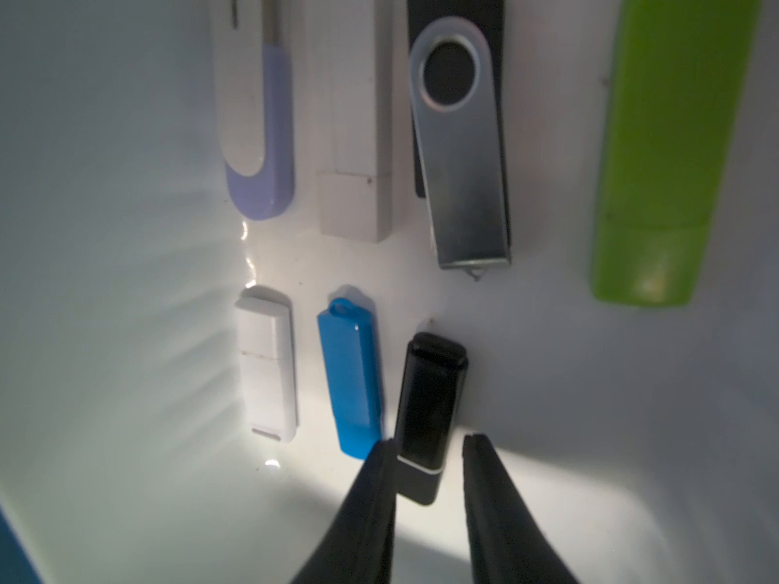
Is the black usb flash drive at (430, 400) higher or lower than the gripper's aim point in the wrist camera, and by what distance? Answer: Moving 1.8 cm up aligns it.
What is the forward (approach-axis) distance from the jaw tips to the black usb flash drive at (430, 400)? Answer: Roughly 0.6 cm.
